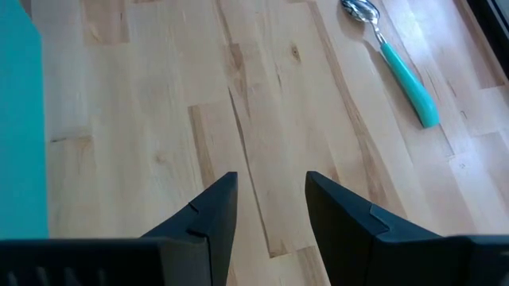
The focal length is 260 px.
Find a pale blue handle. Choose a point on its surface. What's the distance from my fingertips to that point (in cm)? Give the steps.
Where the fingertips would meet: pixel (278, 187), depth ≈ 10.9 cm
Pale blue handle: pixel (425, 106), depth ≈ 28.3 cm
Ahead = object depth − fingertip depth = 28.3 − 10.9 = 17.4 cm
Right of the fingertips ≈ 17.9 cm
Down from the fingertips ≈ -5.9 cm
Distance = √(ahead² + right² + down²) = √(17.4² + 17.9² + (-5.9)²) = 25.7 cm
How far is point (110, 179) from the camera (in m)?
0.223
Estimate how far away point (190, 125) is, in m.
0.248
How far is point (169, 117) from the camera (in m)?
0.247
